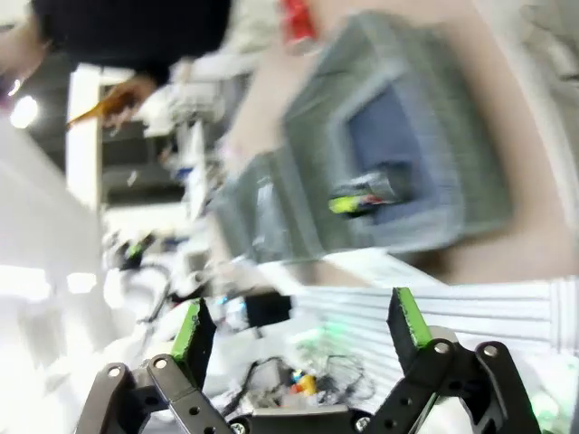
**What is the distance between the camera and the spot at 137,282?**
~106.3 cm.

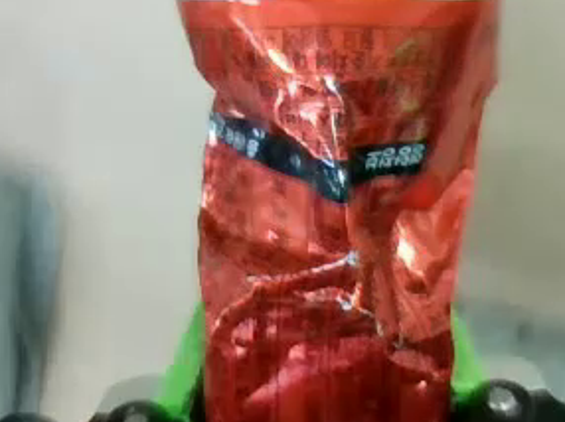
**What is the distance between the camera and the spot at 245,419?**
~11.0 cm.

